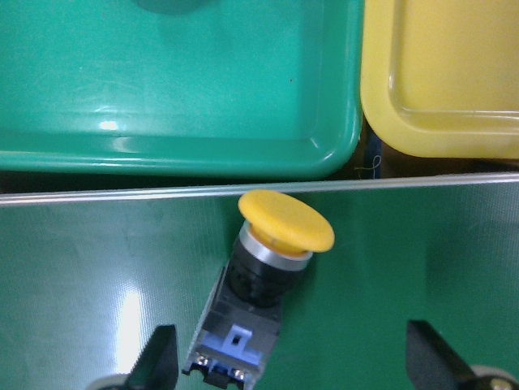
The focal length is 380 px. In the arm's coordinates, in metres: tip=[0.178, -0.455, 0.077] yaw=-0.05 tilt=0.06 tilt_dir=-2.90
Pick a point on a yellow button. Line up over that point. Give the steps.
Yellow button: at (285, 223)
Where the gripper would land: (288, 313)
Error right in the image ≈ 0.000 m
Error up in the image ≈ 0.049 m
Image right, in the arm's axes = (cos(yaw), sin(yaw)) = (cos(-0.05), sin(-0.05)) = (0.999, -0.050)
Image up, in the arm's axes = (-sin(yaw), cos(yaw)) = (0.050, 0.999)
Move = error right * image right + error up * image up = 0.000 * (0.999, -0.050) + 0.049 * (0.050, 0.999) = (0.002, 0.049) m
Goal = tip + move = (0.178, -0.455) + (0.002, 0.049) = (0.180, -0.406) m
Length of the move = sqrt(0.002^2 + 0.049^2) = 0.049 m
Already lined up (within 0.02 m)? 0.049 >= 0.02, so no
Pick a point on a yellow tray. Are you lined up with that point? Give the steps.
Yellow tray: at (440, 76)
Where the gripper would land: (288, 313)
Error right in the image ≈ 0.090 m
Error up in the image ≈ 0.115 m
Image right, in the arm's axes = (cos(yaw), sin(yaw)) = (cos(-0.05), sin(-0.05)) = (0.999, -0.050)
Image up, in the arm's axes = (-sin(yaw), cos(yaw)) = (0.050, 0.999)
Move = error right * image right + error up * image up = 0.090 * (0.999, -0.050) + 0.115 * (0.050, 0.999) = (0.096, 0.110) m
Goal = tip + move = (0.178, -0.455) + (0.096, 0.110) = (0.274, -0.345) m
Length of the move = sqrt(0.096^2 + 0.110^2) = 0.146 m
Lined up (within 0.02 m)? 0.146 >= 0.02, so no
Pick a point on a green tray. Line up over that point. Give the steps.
Green tray: at (225, 88)
Where the gripper would land: (288, 313)
Error right in the image ≈ -0.034 m
Error up in the image ≈ 0.112 m
Image right, in the arm's axes = (cos(yaw), sin(yaw)) = (cos(-0.05), sin(-0.05)) = (0.999, -0.050)
Image up, in the arm's axes = (-sin(yaw), cos(yaw)) = (0.050, 0.999)
Move = error right * image right + error up * image up = -0.034 * (0.999, -0.050) + 0.112 * (0.050, 0.999) = (-0.028, 0.114) m
Goal = tip + move = (0.178, -0.455) + (-0.028, 0.114) = (0.150, -0.341) m
Length of the move = sqrt((-0.028)^2 + 0.114^2) = 0.117 m
Already lined up (within 0.02 m)? 0.117 >= 0.02, so no
